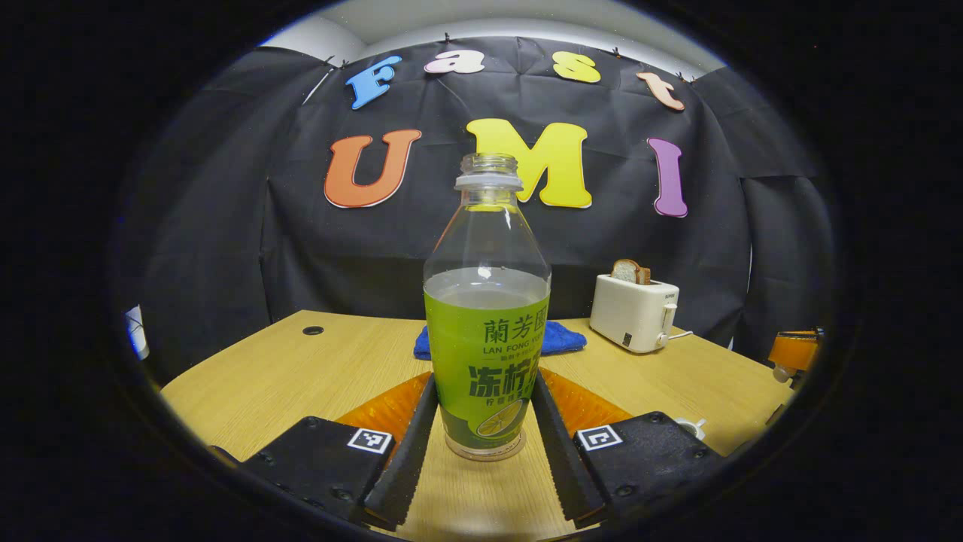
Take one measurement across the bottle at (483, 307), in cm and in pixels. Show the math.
True span ≈ 5.2 cm
Opposite edges: (426, 307), (547, 307)
Span in pixels = 547 - 426 = 121 px
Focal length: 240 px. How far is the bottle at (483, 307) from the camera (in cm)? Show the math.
Depth = focal length · true span / span in pixels = 240 · 5.2 / 121 = 10.3 cm
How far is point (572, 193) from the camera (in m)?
0.54
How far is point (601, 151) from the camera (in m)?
0.53
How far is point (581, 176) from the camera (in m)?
0.54
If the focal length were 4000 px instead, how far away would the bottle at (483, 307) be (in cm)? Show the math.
Depth = focal length · true span / span in pixels = 4000 · 5.2 / 121 = 171.9 cm
